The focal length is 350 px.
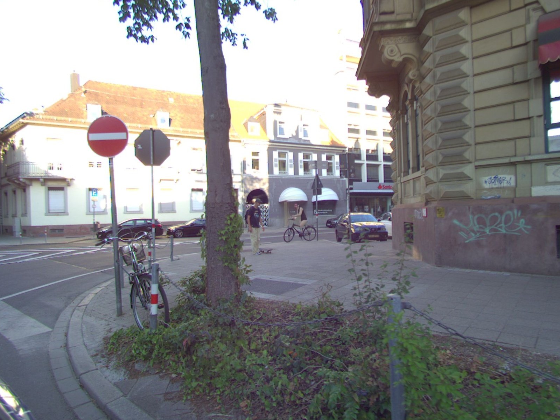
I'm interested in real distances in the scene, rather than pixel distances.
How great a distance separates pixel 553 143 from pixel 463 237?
2.10m

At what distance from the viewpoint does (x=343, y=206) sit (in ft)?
128

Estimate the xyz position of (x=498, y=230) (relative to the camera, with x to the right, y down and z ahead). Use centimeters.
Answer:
(393, 36, 638)

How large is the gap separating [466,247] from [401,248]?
331cm

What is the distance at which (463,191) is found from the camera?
22.1ft

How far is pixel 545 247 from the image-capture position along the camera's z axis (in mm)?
5929

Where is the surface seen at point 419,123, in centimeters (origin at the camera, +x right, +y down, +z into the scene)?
(347, -211, 880)

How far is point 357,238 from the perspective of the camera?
15.0m

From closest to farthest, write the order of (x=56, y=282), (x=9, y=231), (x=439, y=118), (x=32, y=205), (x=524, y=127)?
(x=524, y=127), (x=439, y=118), (x=56, y=282), (x=32, y=205), (x=9, y=231)

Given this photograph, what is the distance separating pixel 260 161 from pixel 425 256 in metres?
27.7

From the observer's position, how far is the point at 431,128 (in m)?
7.14

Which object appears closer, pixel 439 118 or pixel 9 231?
pixel 439 118

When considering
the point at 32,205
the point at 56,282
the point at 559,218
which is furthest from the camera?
the point at 32,205

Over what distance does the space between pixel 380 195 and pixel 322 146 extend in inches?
384

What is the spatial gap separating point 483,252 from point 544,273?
0.93m

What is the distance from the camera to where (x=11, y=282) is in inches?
325

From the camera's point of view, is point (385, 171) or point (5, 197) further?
point (385, 171)

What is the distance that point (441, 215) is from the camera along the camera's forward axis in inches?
274

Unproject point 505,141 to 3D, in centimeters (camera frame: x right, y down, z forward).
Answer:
(409, -121, 644)

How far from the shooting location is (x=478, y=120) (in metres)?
6.68

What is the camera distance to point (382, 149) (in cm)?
4204

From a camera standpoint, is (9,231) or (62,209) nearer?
(62,209)

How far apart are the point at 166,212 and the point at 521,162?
89.7ft
